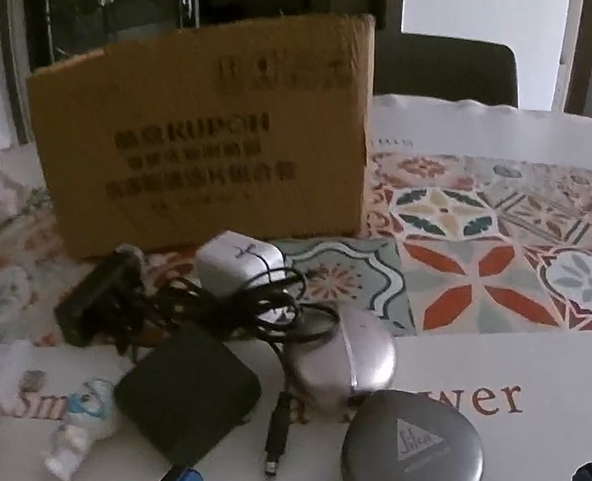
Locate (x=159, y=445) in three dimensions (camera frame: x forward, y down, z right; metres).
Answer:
(0.154, 0.076, -0.057)

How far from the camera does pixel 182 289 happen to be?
0.733ft

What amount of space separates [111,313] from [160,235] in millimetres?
71

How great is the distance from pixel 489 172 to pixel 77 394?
1.323 ft

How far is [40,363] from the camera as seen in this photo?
22.9cm

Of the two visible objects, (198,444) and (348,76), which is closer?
(198,444)

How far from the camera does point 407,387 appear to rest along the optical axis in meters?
0.19

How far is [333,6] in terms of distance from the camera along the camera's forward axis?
1.55m

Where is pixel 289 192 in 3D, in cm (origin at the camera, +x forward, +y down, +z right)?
(28.8, -3.1, -0.5)

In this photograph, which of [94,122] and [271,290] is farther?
[94,122]

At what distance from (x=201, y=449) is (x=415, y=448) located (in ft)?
0.28

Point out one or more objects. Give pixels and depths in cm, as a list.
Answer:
- black adapter (187, 396): 16.5 cm
- open cardboard box (208, 135): 26.2 cm
- grey round case (412, 468): 13.0 cm

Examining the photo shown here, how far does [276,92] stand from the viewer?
0.815 ft

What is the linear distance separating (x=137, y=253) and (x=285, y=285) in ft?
0.39

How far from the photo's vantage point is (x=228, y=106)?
0.25 meters

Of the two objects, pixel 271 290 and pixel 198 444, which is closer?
pixel 198 444

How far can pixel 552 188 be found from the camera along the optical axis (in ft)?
1.27

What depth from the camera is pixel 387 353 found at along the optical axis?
182 mm
